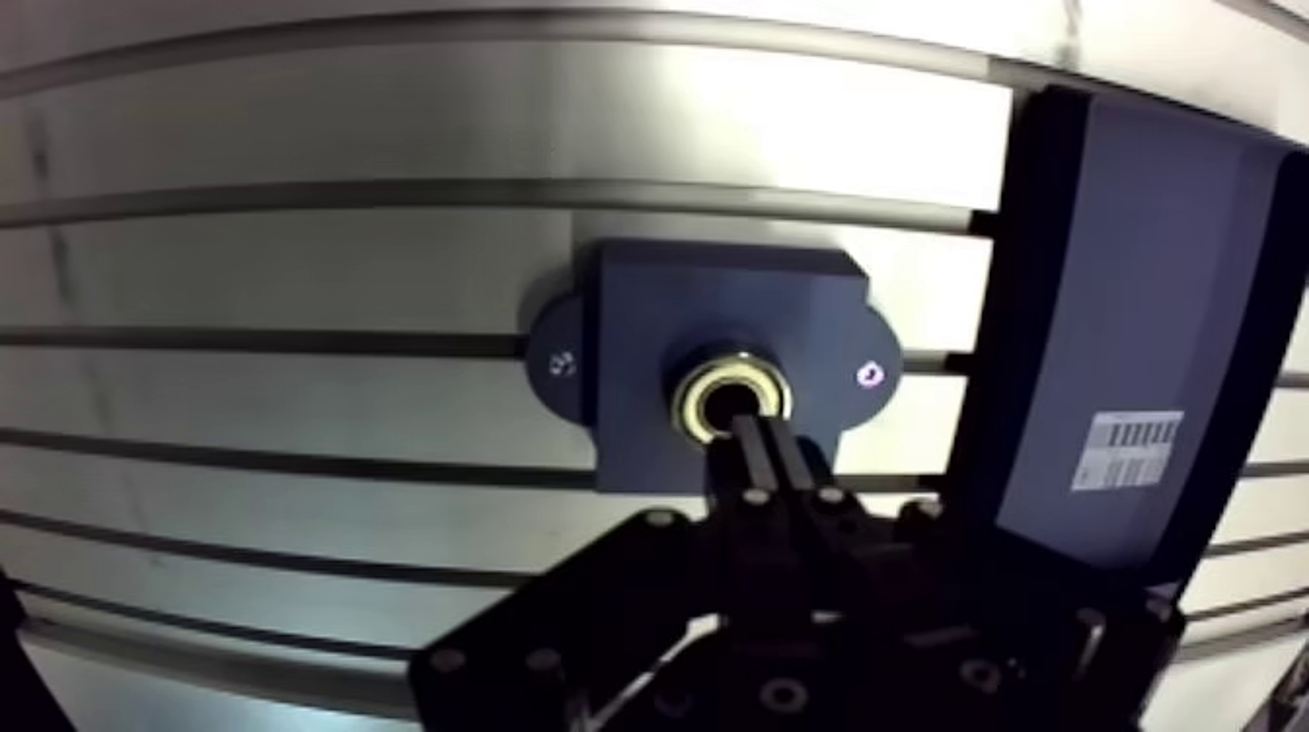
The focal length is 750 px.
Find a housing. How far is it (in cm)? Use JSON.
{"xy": [641, 322], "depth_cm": 20.4}
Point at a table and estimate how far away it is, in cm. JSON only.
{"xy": [293, 254], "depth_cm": 21.9}
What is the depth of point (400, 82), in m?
0.196
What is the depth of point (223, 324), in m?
0.229
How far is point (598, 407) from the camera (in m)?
0.215
